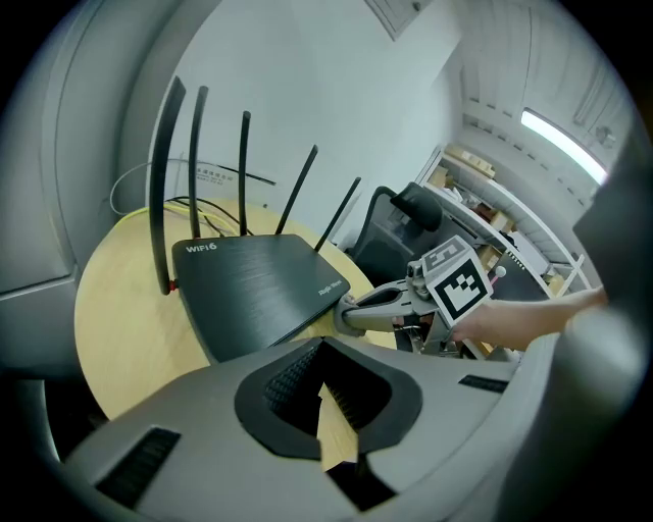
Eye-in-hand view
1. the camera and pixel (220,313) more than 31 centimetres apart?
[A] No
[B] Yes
[A]
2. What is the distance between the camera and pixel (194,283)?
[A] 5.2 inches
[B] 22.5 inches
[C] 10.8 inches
[A]
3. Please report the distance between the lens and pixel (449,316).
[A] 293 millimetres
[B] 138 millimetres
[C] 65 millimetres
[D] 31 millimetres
[B]
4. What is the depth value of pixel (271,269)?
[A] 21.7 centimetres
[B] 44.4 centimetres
[A]
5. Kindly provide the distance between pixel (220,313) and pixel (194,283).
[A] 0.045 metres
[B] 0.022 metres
[A]
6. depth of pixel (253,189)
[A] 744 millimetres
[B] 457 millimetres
[B]
